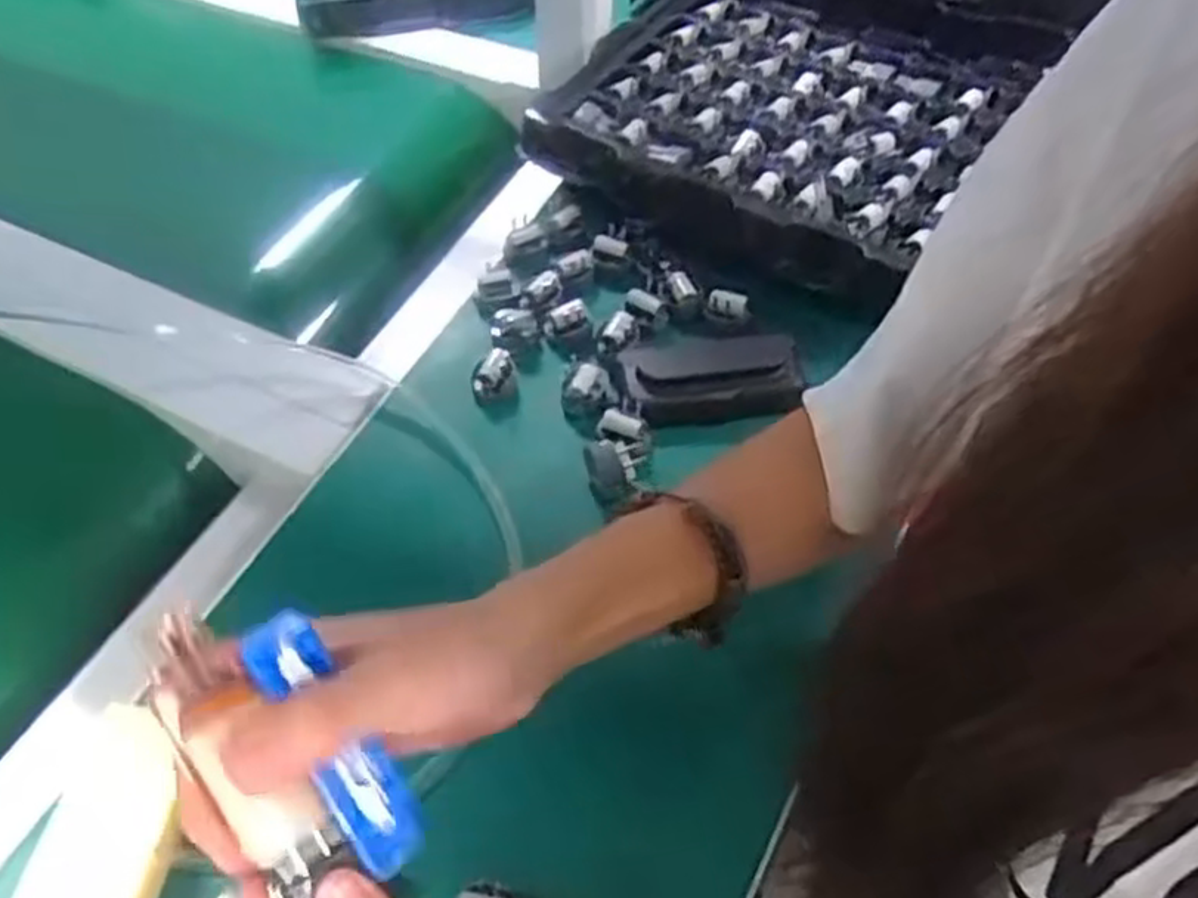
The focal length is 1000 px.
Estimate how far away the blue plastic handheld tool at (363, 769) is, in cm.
29.0
